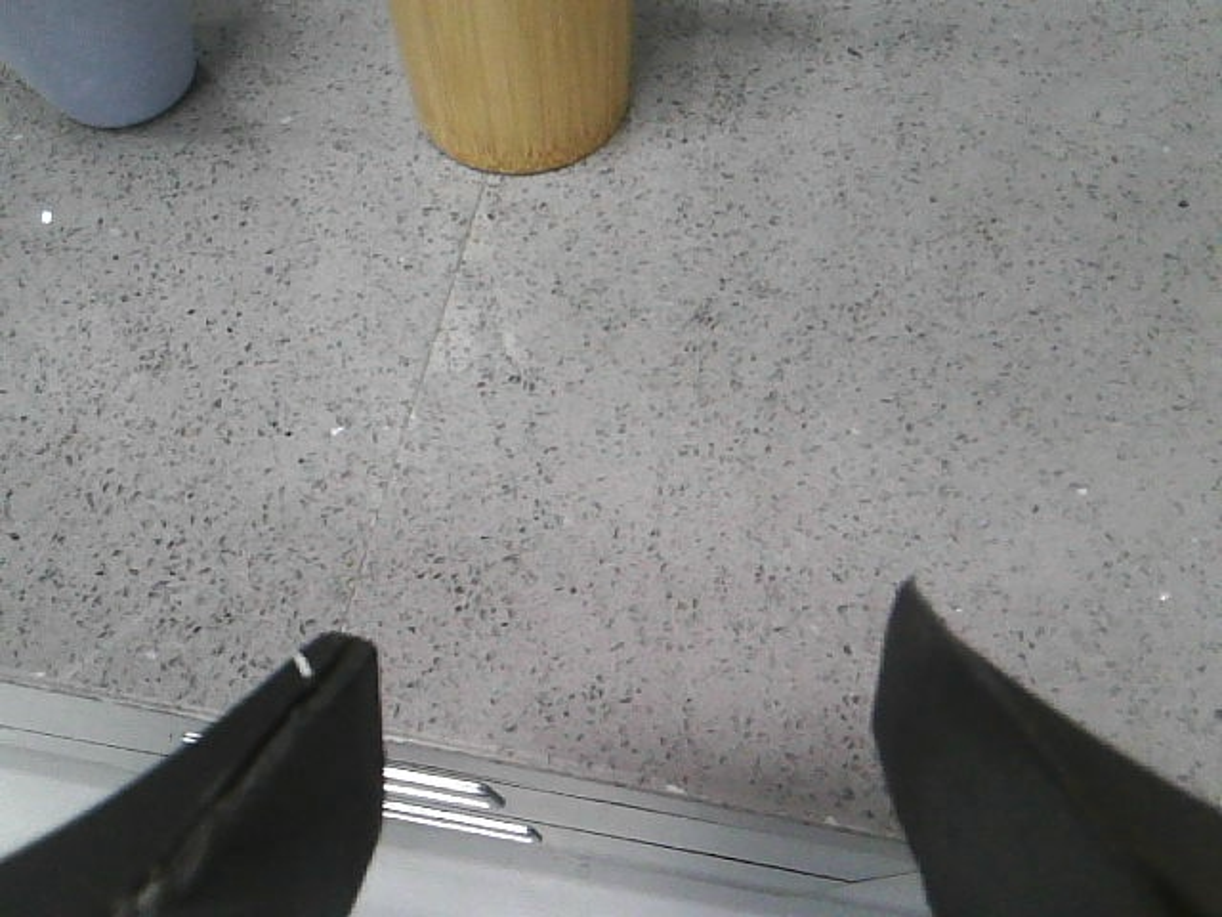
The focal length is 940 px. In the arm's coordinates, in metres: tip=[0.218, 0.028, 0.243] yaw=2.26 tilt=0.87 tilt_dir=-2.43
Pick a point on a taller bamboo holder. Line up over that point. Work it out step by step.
Taller bamboo holder: pixel (520, 81)
Going straight down, the gripper lands at: (648, 833)
Gap right in the picture ≈ -0.031 m
Gap up in the picture ≈ 0.215 m
Picture right, in the arm's axes = (cos(yaw), sin(yaw)) = (cos(2.26), sin(2.26)) = (-0.636, 0.772)
Picture up, in the arm's axes = (-sin(yaw), cos(yaw)) = (-0.772, -0.636)
Move = gap right · picture right + gap up · picture up = -0.031 · (-0.636, 0.772) + 0.215 · (-0.772, -0.636) = (-0.146, -0.161) m
Goal = tip + move = (0.218, 0.028) + (-0.146, -0.161) = (0.072, -0.133) m
Distance to move = √((-0.146)² + (-0.161)²) = 0.217 m
Lined up before moving (within 0.02 m)? 0.217 ≥ 0.02, so no
